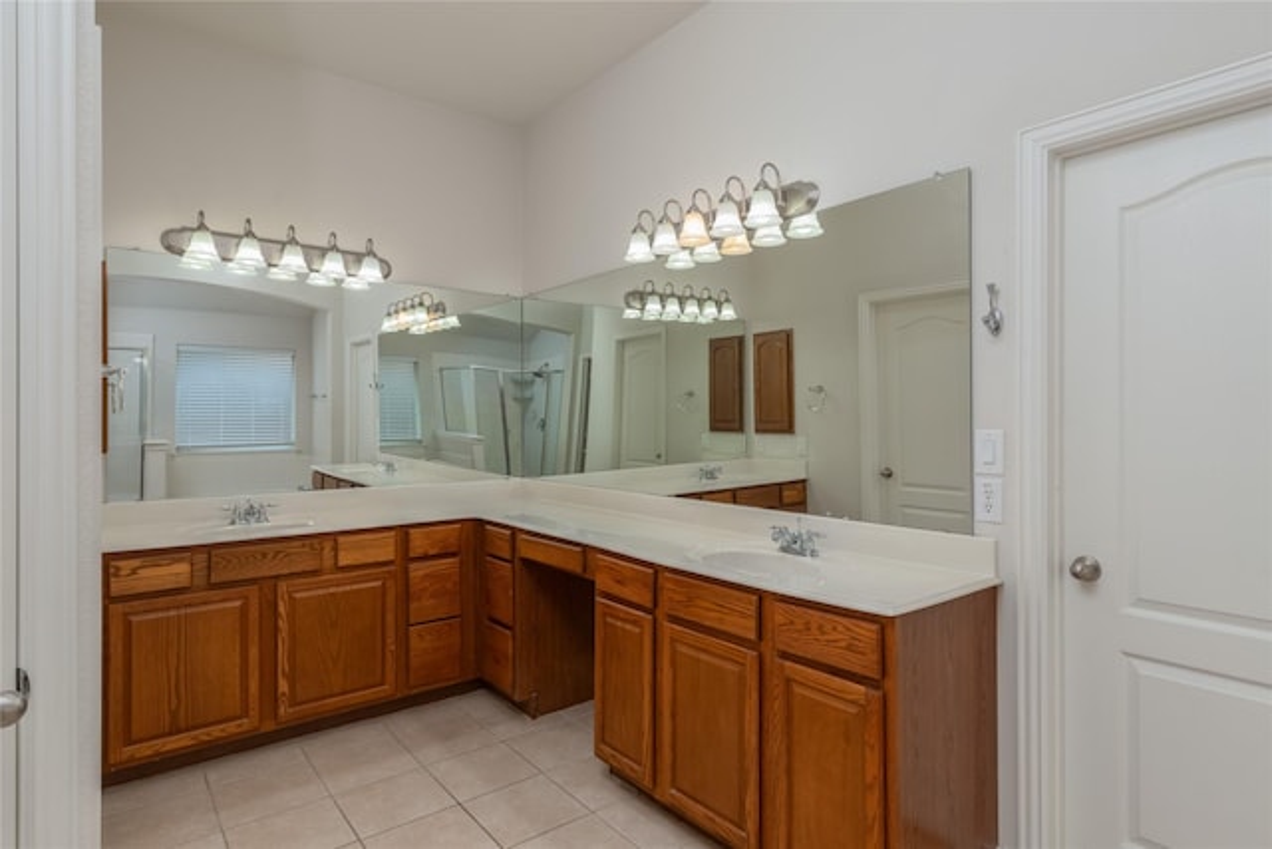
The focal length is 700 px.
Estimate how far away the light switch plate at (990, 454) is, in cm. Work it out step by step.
Edges: (988, 428), (988, 475)
Physical span ~ 13.1 cm
Apparent span = 475 - 428 = 47 px
Distance from the camera = focal length * physical span / apparent span = 700 * 13.1 / 47 = 195.1 cm
